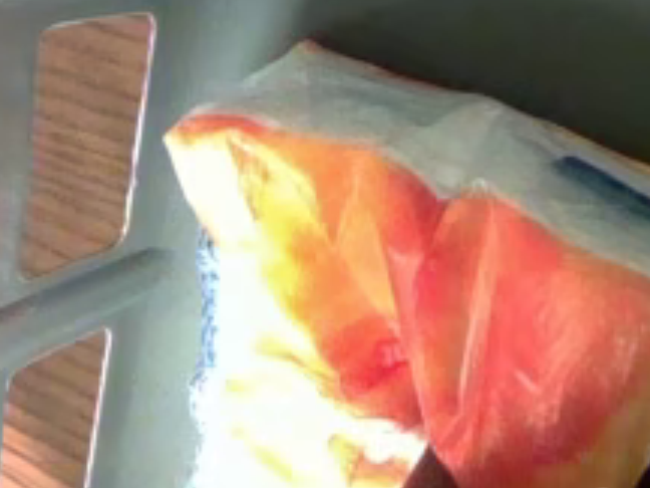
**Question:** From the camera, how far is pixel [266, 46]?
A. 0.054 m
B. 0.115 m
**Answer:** B

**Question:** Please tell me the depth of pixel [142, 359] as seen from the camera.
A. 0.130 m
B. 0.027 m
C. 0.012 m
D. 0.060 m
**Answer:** A

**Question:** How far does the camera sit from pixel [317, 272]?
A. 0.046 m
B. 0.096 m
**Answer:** B

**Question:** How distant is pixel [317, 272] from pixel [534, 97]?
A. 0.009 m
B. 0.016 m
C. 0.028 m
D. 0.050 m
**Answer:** C

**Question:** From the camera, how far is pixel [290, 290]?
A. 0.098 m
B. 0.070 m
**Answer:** A

